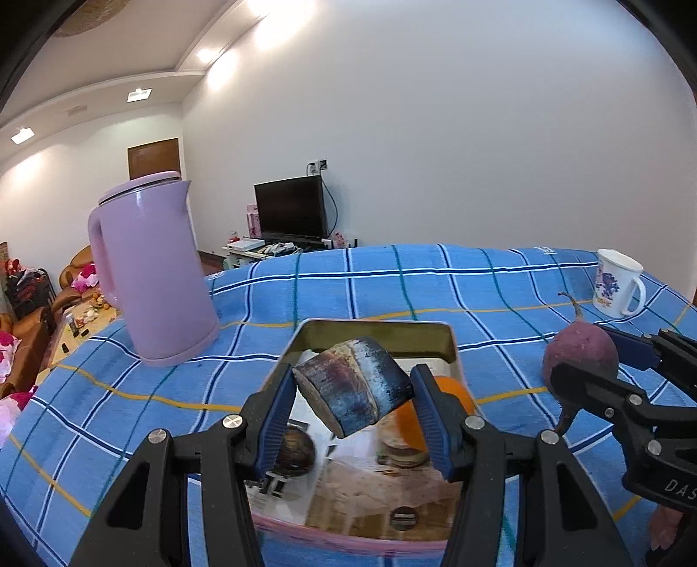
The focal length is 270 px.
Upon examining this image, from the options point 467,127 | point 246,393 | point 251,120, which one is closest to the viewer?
point 246,393

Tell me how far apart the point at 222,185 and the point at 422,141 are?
2415 millimetres

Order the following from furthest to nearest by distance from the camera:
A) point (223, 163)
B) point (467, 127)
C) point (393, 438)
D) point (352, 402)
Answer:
point (223, 163)
point (467, 127)
point (393, 438)
point (352, 402)

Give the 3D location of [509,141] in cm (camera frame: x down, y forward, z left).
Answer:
(-78.1, 98.0, -77.8)

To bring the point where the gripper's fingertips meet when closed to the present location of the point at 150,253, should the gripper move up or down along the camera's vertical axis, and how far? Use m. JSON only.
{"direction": "up", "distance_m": 0.088}

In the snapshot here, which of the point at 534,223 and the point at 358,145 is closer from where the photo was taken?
the point at 534,223

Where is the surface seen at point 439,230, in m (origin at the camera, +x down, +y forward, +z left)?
(-0.393, 1.423, -0.497)

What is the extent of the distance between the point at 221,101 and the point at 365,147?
7.101ft

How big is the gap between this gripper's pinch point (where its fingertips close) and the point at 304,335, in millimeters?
147

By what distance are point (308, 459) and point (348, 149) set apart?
1785mm

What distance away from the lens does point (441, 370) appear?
24.7 cm

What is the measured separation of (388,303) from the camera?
36.5cm

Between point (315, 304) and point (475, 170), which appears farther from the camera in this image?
point (475, 170)

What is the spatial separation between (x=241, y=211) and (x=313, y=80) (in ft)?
5.21

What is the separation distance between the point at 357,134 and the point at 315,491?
1779mm

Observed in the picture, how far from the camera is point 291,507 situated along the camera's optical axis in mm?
134

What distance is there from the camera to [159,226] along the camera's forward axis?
23.4 cm

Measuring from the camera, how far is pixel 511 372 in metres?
0.23

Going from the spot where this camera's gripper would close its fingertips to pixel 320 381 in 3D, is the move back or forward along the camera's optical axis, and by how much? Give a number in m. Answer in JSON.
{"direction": "back", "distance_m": 0.036}

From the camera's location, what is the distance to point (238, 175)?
7.879ft

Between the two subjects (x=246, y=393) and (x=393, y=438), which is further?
(x=246, y=393)

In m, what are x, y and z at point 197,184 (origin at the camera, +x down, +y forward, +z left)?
(-1.662, 3.108, 2.209)

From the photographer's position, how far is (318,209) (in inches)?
68.31

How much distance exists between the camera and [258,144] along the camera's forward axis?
205.7 centimetres

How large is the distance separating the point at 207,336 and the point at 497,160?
140.3 centimetres

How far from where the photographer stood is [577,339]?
98mm

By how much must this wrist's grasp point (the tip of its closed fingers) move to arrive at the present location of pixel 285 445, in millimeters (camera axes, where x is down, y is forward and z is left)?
(60, 22, 43)
